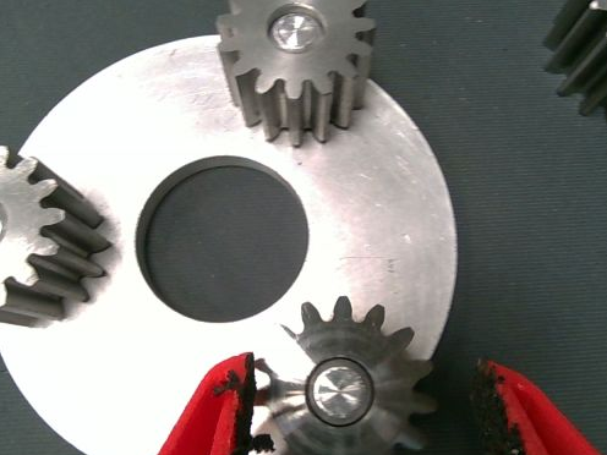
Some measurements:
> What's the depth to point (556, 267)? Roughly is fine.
about 6 inches
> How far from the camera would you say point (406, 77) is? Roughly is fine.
about 6 inches
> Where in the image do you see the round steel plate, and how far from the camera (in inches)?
(410, 223), 6 inches
